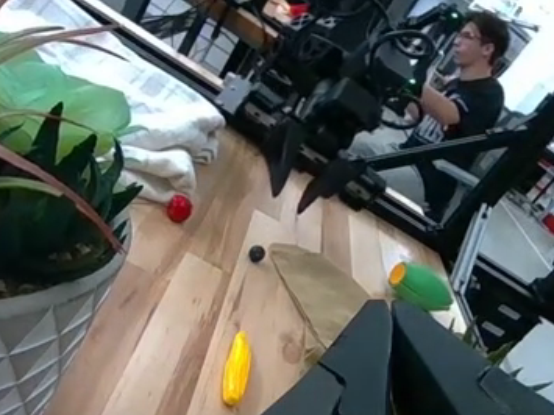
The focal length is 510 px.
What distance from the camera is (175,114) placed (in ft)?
1.880

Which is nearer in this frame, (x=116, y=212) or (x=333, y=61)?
(x=116, y=212)

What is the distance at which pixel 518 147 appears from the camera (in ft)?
2.364

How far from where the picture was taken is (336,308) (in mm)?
490

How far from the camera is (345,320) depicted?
0.479 m

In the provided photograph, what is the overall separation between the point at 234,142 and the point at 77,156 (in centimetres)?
54.2

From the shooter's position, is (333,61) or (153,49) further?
(153,49)

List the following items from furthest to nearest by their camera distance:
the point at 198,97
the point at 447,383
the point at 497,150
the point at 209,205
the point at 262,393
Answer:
1. the point at 497,150
2. the point at 198,97
3. the point at 209,205
4. the point at 262,393
5. the point at 447,383

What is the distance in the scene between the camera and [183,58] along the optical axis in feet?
2.746

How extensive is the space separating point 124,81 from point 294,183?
0.817ft

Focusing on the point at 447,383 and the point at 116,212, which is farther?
the point at 116,212

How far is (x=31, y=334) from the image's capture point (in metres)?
0.165

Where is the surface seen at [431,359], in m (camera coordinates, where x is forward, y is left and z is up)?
(0.073, -0.024, -0.023)

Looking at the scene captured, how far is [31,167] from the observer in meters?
0.143

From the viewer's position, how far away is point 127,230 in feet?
0.591

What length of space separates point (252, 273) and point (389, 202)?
0.397 m

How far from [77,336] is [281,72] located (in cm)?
60.1

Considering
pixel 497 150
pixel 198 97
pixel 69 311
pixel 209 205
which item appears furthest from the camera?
pixel 497 150

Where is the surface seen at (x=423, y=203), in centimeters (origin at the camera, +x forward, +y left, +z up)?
(80.8, -24.2, 0.7)

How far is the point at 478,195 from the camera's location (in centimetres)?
75.9

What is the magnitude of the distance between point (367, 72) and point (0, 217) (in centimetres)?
47.7

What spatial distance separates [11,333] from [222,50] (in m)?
1.827

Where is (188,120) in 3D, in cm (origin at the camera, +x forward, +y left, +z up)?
(56.9, 9.2, 9.2)
